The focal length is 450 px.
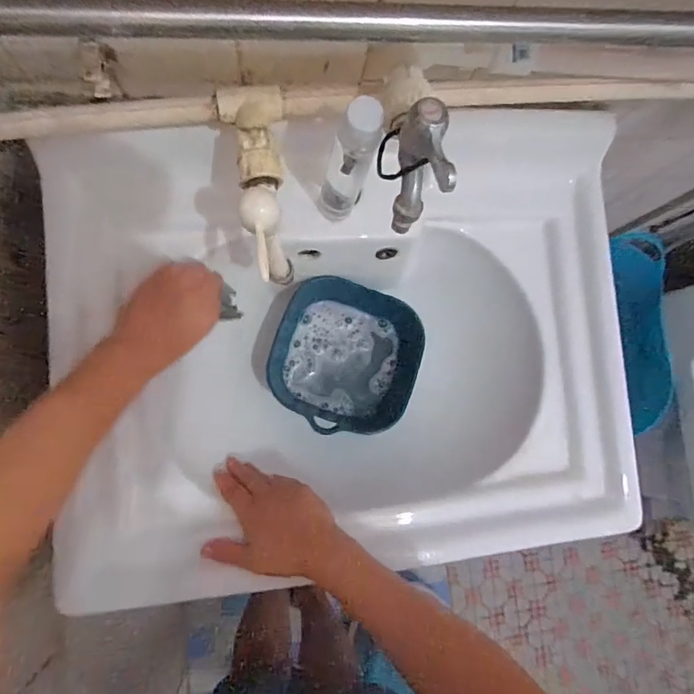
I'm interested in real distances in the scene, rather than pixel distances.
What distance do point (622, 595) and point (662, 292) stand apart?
93.5 cm

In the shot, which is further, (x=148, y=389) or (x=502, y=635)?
(x=502, y=635)

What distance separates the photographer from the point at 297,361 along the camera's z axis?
60.3 cm

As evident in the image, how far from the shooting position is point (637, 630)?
4.472ft

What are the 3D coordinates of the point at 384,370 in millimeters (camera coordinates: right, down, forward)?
(51, 32, 617)

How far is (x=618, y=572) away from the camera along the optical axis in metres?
1.377

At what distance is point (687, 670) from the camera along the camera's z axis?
4.394 feet

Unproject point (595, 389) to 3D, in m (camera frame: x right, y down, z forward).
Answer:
(0.286, 0.049, 0.522)

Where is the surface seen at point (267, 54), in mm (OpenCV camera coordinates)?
(-68, -250, 388)

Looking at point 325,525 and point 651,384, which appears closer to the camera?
point 325,525

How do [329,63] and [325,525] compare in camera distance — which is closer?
[329,63]

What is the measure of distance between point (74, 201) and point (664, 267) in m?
1.151

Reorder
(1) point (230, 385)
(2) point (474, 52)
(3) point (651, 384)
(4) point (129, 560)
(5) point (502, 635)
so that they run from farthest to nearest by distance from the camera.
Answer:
(5) point (502, 635) > (3) point (651, 384) > (1) point (230, 385) > (4) point (129, 560) > (2) point (474, 52)

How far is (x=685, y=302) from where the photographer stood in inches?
40.51

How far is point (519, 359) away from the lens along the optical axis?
54.5 cm

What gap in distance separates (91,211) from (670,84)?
21.80 inches

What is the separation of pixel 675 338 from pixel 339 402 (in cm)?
91.1

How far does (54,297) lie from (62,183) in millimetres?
107

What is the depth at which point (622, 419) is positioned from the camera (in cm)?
51.1

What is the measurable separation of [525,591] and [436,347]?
1.045m

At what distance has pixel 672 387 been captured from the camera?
1.062m

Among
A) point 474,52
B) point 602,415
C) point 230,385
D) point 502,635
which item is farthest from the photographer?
point 502,635

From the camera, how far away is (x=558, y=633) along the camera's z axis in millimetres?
1306
